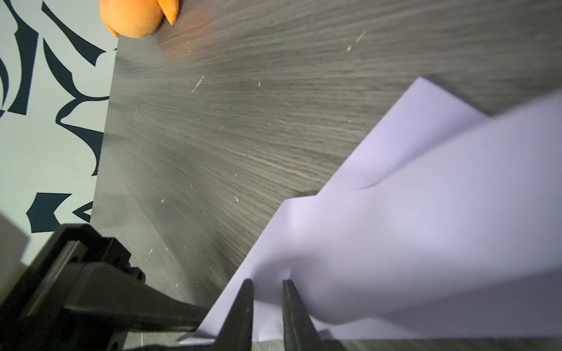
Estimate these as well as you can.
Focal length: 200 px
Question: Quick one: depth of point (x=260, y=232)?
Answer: About 113 mm.

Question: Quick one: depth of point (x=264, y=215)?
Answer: About 112 mm.

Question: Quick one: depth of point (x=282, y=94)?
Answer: About 111 mm.

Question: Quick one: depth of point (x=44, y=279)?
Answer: About 97 mm.

